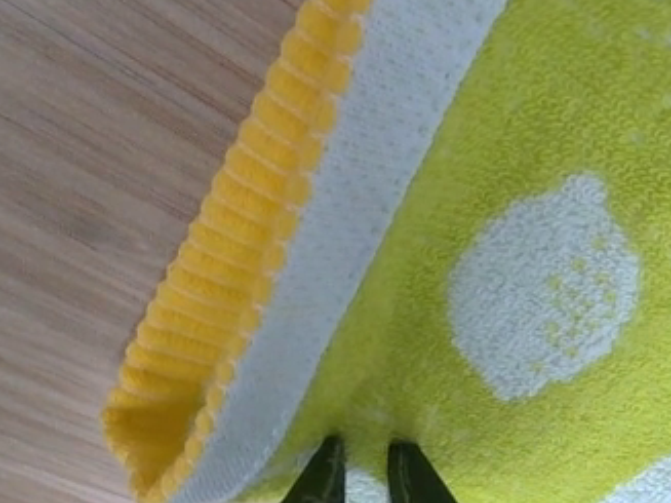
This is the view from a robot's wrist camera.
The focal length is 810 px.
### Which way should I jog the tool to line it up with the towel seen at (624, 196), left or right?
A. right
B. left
A

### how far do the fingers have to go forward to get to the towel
0.9cm.

